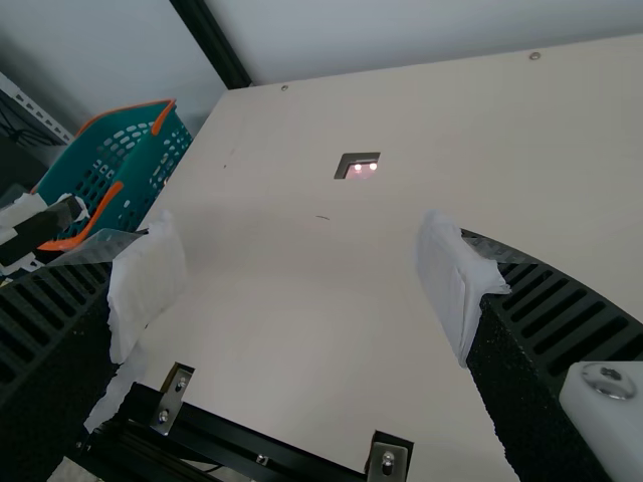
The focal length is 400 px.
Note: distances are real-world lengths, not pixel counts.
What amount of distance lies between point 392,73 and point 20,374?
0.694 metres

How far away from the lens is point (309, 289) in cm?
49.4

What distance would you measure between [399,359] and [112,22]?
0.887 metres

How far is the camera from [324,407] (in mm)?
409

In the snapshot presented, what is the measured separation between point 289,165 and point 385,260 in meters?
0.251

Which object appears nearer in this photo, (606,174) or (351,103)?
(606,174)

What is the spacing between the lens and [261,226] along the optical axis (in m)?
0.587

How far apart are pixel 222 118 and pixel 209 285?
0.389m

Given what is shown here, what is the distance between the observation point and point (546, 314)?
0.075 meters

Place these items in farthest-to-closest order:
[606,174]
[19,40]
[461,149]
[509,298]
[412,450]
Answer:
[19,40] → [461,149] → [606,174] → [412,450] → [509,298]

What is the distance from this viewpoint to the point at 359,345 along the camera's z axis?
43.1 cm

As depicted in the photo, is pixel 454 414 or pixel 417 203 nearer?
pixel 454 414

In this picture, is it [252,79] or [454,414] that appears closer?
[454,414]

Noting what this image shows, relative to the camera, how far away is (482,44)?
618mm

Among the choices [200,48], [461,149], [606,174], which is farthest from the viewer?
[200,48]

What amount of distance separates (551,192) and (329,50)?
1.546 feet

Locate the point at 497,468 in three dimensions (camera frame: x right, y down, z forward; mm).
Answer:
(147, 191, 327)

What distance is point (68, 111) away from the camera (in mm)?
1178

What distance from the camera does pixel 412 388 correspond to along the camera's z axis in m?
0.387

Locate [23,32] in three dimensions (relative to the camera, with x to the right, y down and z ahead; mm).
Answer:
(-720, -502, 941)

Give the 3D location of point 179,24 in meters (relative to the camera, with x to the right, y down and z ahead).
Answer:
(-0.283, -0.427, 0.771)

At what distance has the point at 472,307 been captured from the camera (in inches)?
3.32

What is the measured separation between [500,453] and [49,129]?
1299mm
